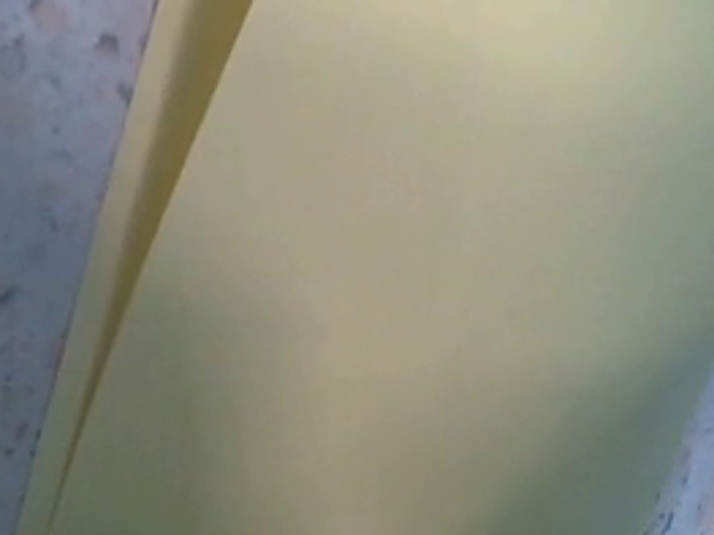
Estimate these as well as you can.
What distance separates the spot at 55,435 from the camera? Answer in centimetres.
7.3 cm

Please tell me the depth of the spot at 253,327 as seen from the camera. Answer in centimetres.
8.5 cm

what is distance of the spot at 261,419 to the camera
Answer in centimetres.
8.9 cm

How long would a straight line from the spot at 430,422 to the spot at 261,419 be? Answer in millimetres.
24 mm

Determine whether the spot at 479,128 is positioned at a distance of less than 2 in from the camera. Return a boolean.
False

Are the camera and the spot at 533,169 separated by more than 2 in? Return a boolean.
True

